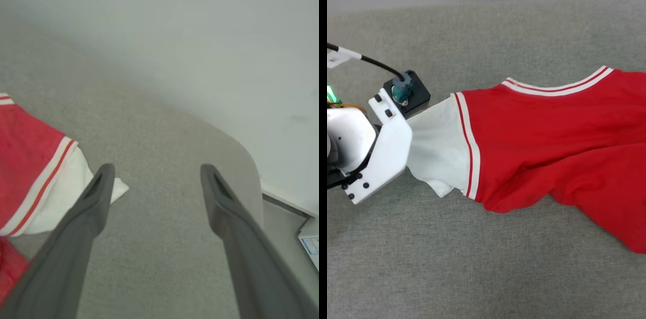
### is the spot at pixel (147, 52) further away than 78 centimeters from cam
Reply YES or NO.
NO

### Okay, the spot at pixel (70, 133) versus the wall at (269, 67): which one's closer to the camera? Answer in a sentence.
The spot at pixel (70, 133) is closer.

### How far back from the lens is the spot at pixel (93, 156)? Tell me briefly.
Approximately 26 centimeters.

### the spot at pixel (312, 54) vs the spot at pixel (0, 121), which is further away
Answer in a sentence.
That's the spot at pixel (312, 54).

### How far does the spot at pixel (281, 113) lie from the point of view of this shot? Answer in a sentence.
I'd say 49 centimeters.

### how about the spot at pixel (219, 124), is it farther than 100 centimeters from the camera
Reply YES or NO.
NO

